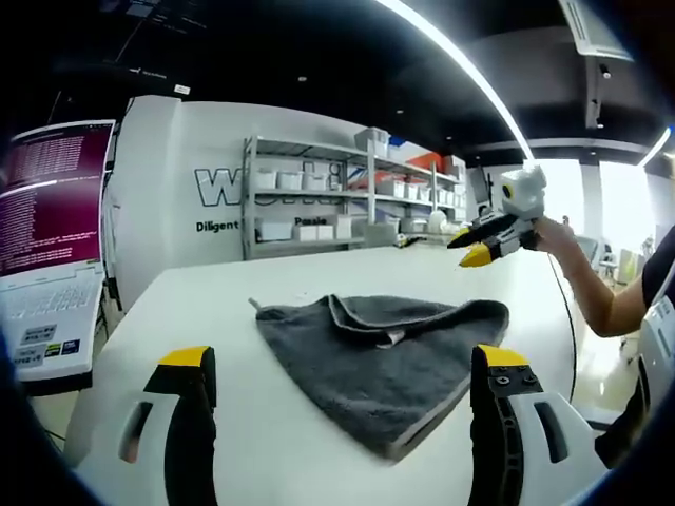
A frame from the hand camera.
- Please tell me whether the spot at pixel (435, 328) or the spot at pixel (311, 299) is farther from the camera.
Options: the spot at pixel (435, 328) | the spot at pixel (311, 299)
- the spot at pixel (311, 299)
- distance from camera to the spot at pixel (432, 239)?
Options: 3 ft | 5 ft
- 5 ft
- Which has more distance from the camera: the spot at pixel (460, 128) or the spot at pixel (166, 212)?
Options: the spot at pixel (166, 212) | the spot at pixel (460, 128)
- the spot at pixel (460, 128)
